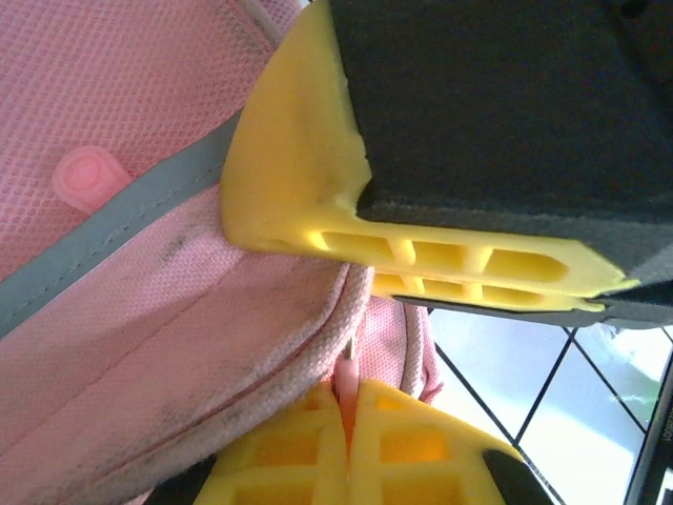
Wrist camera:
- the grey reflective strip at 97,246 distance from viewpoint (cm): 8.6
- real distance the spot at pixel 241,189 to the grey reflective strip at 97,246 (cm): 3.7
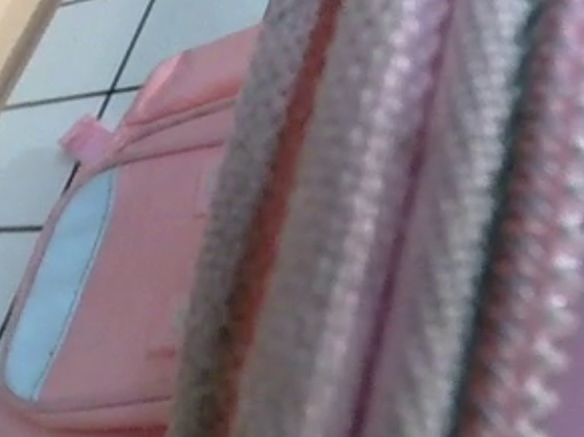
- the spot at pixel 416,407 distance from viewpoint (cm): 5.4
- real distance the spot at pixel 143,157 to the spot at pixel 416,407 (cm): 31.9
